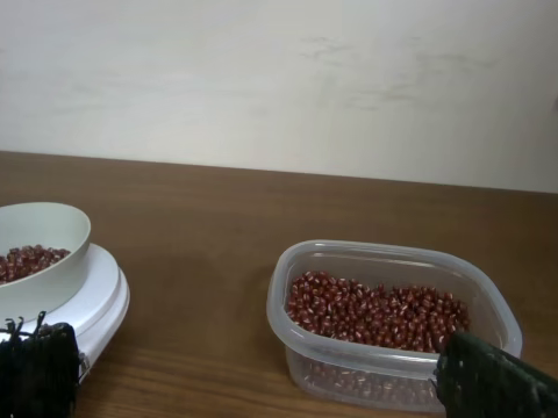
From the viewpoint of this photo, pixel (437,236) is 47.8 centimetres away.
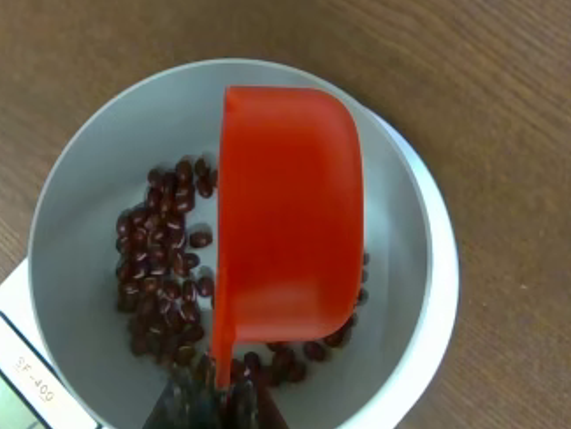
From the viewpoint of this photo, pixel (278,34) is 27.4 centimetres away.
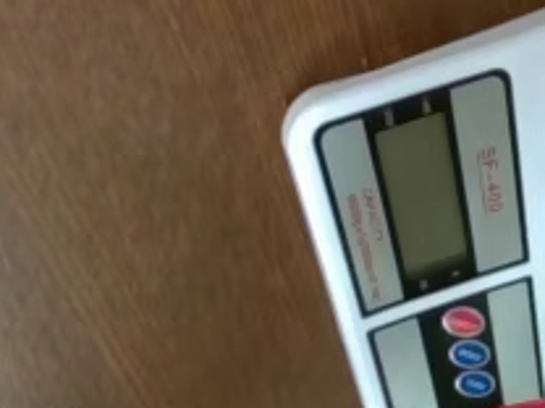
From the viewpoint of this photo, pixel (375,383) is 27.8 centimetres away.
